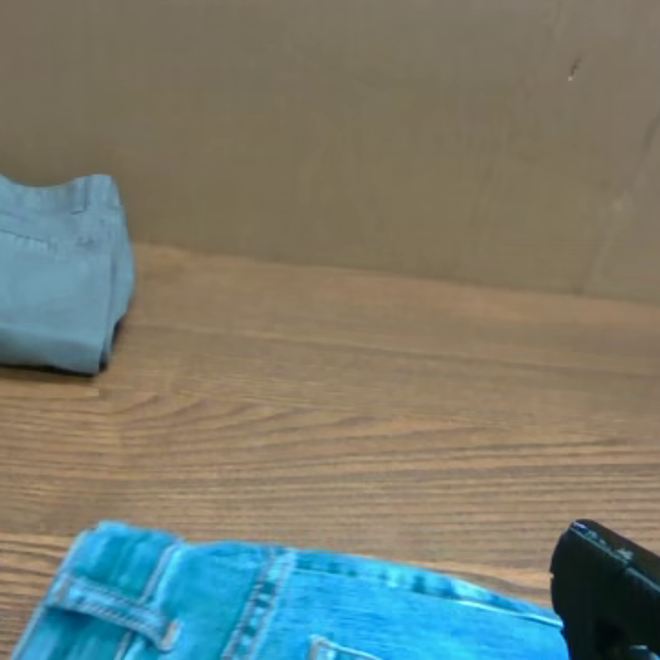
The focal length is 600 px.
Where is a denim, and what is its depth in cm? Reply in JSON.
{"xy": [154, 596], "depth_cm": 25.1}
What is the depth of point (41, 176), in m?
0.568
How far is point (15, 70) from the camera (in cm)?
51.6
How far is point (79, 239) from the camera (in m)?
0.471
